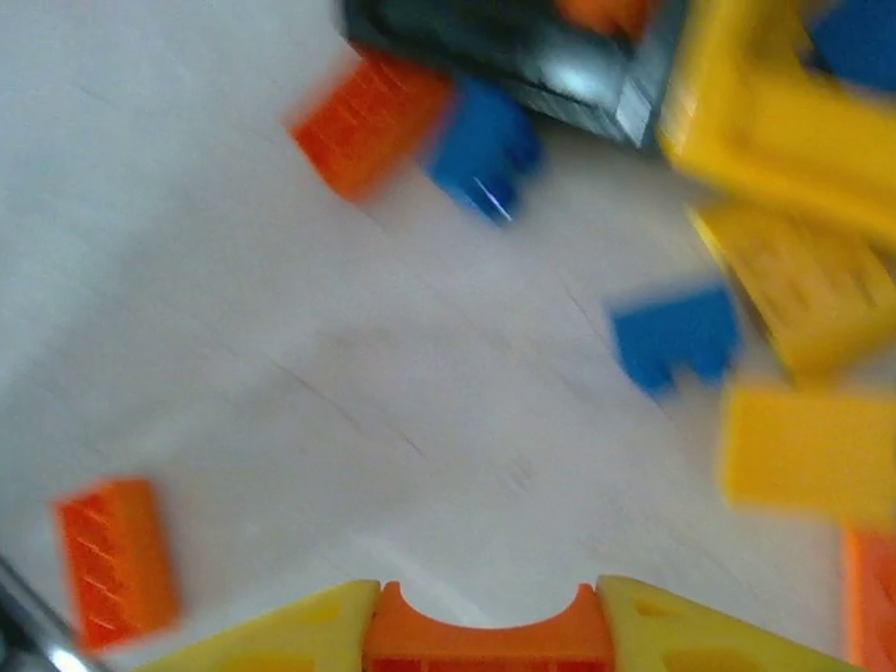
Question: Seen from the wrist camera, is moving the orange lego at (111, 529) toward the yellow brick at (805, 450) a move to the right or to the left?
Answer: right

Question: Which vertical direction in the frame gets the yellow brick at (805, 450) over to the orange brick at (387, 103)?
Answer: up

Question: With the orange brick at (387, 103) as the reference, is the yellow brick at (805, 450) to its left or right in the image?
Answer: right

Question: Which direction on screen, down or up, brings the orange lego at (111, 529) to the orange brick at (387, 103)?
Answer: up

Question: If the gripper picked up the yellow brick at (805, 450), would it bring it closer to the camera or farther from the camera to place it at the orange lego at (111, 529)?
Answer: farther

